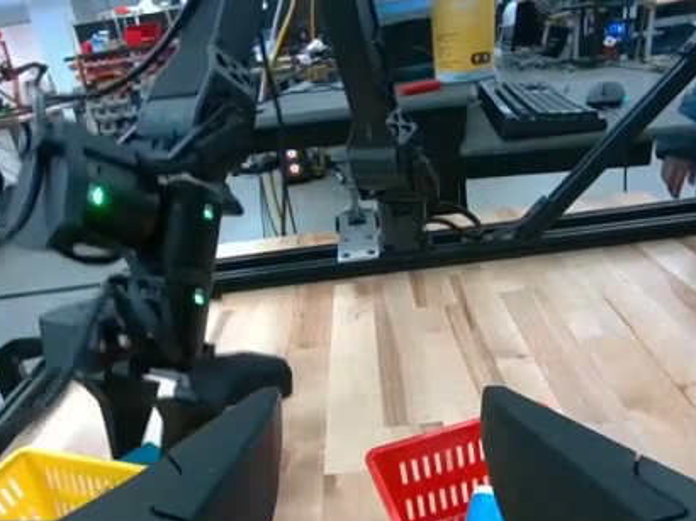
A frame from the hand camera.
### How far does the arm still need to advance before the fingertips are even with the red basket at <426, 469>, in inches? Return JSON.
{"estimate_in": 6.4}

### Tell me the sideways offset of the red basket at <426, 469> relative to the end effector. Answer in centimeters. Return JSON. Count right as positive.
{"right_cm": 4.0}

